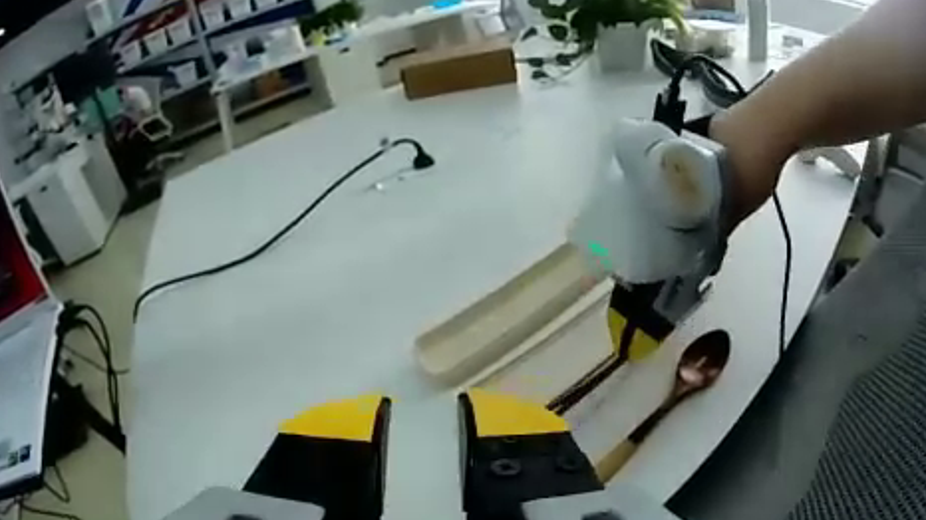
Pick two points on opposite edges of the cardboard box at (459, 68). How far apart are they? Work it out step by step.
Actual size ≈ 29.5 cm
Endpoints: (401, 78), (513, 59)
Size in the image = √((513 − 401)² + (78 − 59)²) = 114 px
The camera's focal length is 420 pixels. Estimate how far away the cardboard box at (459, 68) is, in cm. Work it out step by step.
Depth = focal length × actual size / size in the image = 420 × 29.5 / 114 = 108.7 cm
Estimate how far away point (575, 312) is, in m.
0.380
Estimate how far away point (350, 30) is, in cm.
321.9
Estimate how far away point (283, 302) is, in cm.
48.6
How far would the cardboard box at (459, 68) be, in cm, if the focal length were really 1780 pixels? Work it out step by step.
Depth = focal length × actual size / size in the image = 1780 × 29.5 / 114 = 460.6 cm
